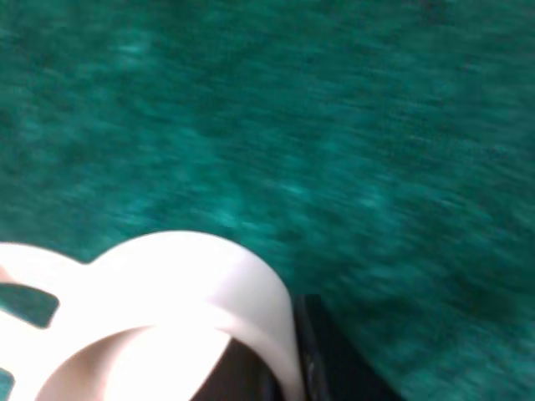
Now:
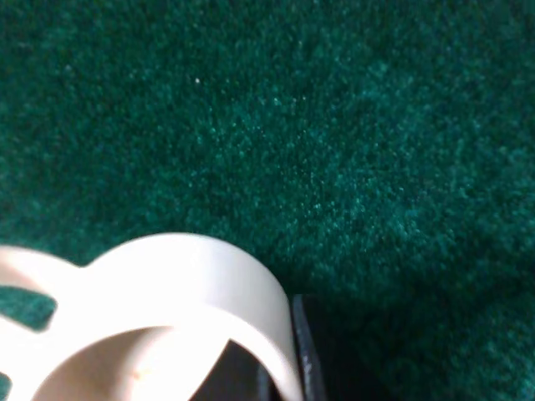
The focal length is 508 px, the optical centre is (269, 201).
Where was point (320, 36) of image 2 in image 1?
out of view
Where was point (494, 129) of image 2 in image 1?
out of view
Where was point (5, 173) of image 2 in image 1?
out of view
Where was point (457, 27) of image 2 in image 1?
out of view
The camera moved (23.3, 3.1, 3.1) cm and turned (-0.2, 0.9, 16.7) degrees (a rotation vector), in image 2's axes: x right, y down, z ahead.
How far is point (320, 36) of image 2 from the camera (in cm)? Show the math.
In image 1: out of view, so can't triangulate
Estimated depth ~ 16.4 cm
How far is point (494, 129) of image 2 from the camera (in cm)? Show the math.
In image 1: out of view, so can't triangulate
Estimated depth ~ 17.8 cm
